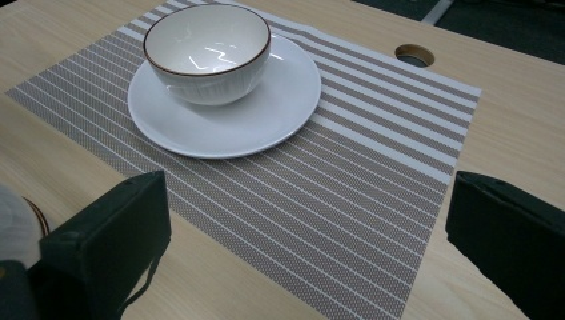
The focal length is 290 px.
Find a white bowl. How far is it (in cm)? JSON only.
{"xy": [207, 44], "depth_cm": 30.7}
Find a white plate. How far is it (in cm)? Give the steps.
Location: (232, 130)
Edge pixels: (134, 121), (320, 82)
Apparent size = √((320 - 134)² + (121 - 82)²) = 190 px
Actual size ≈ 19.1 cm
Depth = focal length × actual size / apparent size = 290 × 19.1 / 190 = 29.2 cm
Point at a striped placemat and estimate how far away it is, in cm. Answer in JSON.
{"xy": [319, 207], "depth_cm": 24.5}
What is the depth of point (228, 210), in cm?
24.3
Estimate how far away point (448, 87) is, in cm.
33.4
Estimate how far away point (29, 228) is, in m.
0.151
